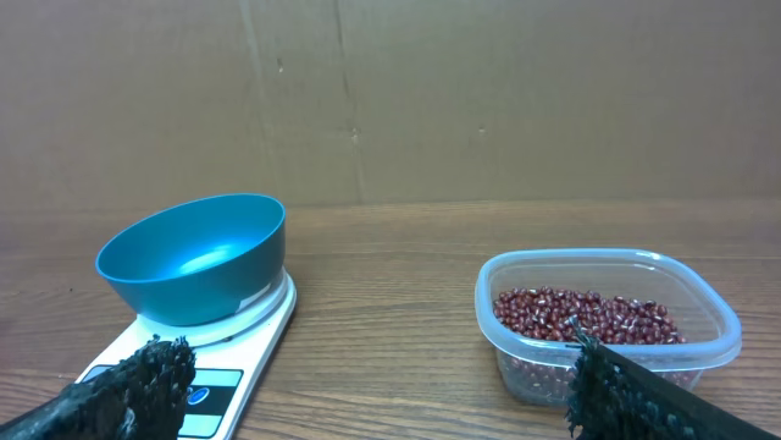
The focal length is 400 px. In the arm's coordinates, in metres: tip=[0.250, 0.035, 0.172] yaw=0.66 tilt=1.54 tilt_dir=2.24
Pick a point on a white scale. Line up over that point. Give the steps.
White scale: pixel (234, 342)
Where the gripper would land: below the picture
Error right in the picture ≈ -0.150 m
Error up in the picture ≈ 0.188 m
Picture right, in the arm's axes = (cos(yaw), sin(yaw)) = (cos(0.66), sin(0.66)) = (0.790, 0.613)
Picture up, in the arm's axes = (-sin(yaw), cos(yaw)) = (-0.613, 0.790)
Move = error right × picture right + error up × picture up = -0.150 × (0.790, 0.613) + 0.188 × (-0.613, 0.790) = (-0.234, 0.057) m
New position = tip + move = (0.250, 0.035) + (-0.234, 0.057) = (0.016, 0.092) m
Distance to move = √((-0.234)² + 0.057²) = 0.241 m
Already lined up (within 0.02 m)? 0.241 ≥ 0.02, so no
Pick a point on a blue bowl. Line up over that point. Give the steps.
Blue bowl: pixel (197, 257)
Where the gripper would land: below the picture
Error right in the picture ≈ -0.227 m
Error up in the picture ≈ 0.301 m
Picture right, in the arm's axes = (cos(yaw), sin(yaw)) = (cos(0.66), sin(0.66)) = (0.790, 0.613)
Picture up, in the arm's axes = (-sin(yaw), cos(yaw)) = (-0.613, 0.790)
Move = error right × picture right + error up × picture up = -0.227 × (0.790, 0.613) + 0.301 × (-0.613, 0.790) = (-0.364, 0.099) m
New position = tip + move = (0.250, 0.035) + (-0.364, 0.099) = (-0.114, 0.134) m
Distance to move = √((-0.364)² + 0.099²) = 0.377 m
Already lined up (within 0.02 m)? 0.377 ≥ 0.02, so no
